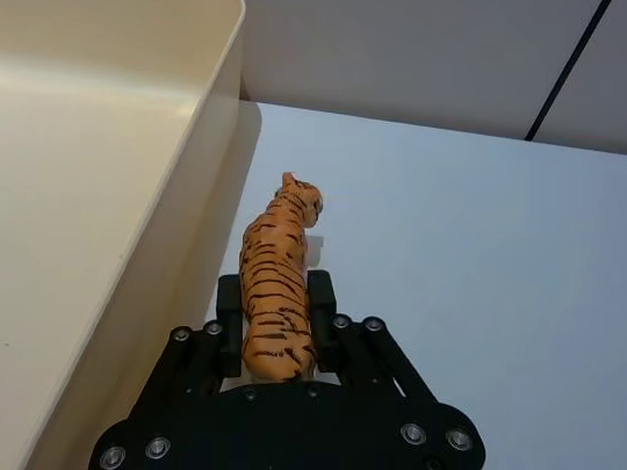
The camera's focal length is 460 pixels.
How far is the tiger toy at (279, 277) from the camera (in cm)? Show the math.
Physical size ≈ 2.4 cm
Endpoints: (239, 276), (305, 279)
Apparent size = √((305 - 239)² + (279 - 276)²) = 66 px
Depth = focal length × physical size / apparent size = 460 × 2.4 / 66 = 16.7 cm
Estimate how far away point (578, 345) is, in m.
0.199
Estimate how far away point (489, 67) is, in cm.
26.2
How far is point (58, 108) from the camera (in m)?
0.293
